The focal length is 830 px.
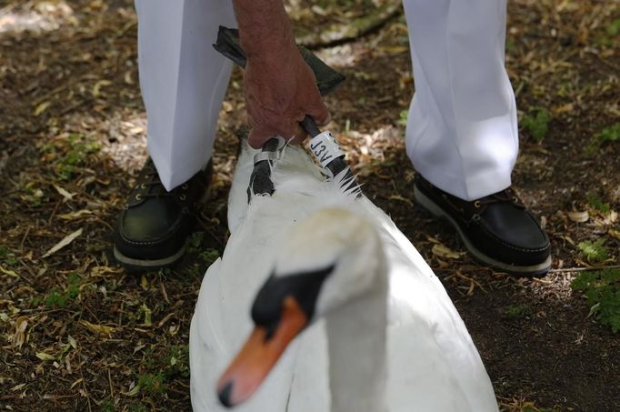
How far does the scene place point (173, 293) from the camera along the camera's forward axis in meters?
2.75

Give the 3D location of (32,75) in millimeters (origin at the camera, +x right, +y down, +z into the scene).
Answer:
(-1271, -595, 3785)

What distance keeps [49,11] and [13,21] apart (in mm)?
193

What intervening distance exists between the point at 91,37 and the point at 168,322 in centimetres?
198

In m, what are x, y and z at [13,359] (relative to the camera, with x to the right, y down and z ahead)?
(-0.89, 0.46, 2.49)

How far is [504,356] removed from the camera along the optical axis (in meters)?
2.50

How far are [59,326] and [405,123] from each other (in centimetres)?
162

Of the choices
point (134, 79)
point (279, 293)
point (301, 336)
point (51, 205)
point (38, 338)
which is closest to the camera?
point (279, 293)

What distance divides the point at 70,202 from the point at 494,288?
62.6 inches

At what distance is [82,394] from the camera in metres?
2.40

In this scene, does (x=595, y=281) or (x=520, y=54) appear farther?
(x=520, y=54)

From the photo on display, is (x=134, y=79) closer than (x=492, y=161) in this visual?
No

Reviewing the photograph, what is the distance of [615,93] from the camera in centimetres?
360

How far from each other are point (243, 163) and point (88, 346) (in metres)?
0.74

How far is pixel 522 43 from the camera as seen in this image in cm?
404

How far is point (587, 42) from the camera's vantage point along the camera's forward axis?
157 inches

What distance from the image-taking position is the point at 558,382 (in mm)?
2412

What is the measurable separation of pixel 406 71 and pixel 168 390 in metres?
2.05

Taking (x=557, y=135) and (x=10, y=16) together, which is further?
(x=10, y=16)

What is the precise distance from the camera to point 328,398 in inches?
73.3

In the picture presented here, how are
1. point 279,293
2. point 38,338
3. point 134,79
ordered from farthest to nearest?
point 134,79 → point 38,338 → point 279,293

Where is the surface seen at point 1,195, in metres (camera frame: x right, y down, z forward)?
(-1.17, -0.04, 3.13)

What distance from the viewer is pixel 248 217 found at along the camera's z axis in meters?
2.29
